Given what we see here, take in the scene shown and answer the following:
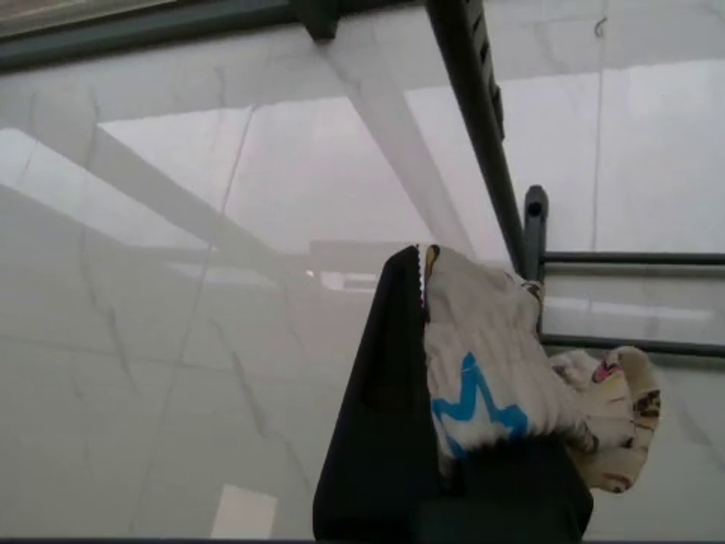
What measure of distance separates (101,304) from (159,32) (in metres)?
0.818

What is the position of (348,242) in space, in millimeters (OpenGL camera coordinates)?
(-30, 61, -1021)

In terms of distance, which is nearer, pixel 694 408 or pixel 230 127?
pixel 694 408

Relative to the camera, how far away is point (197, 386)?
1.035m

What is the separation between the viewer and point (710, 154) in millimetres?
811

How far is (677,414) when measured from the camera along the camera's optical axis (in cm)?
70.6

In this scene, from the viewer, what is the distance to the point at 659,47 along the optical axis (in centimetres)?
90.9

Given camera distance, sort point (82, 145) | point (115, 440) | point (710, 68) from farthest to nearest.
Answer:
point (82, 145) > point (115, 440) > point (710, 68)

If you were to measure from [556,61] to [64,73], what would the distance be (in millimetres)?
1527

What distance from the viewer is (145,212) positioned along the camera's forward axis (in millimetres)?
1269

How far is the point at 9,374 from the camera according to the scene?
1.248 metres

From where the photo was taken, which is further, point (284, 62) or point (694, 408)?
point (284, 62)

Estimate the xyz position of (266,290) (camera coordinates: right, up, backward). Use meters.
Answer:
(-0.204, -0.040, -1.052)

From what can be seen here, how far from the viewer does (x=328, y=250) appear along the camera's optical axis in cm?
103.3

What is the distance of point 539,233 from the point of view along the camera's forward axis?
83.5cm

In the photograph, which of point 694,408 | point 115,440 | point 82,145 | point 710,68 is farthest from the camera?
point 82,145

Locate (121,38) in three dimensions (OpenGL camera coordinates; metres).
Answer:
(-0.728, 0.707, -1.499)

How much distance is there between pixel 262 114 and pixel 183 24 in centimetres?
42.8

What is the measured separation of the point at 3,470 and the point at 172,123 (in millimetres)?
941

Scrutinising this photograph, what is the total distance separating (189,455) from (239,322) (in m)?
0.280

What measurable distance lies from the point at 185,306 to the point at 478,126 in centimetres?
93.3

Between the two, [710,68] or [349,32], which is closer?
[710,68]

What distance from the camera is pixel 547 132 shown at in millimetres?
938
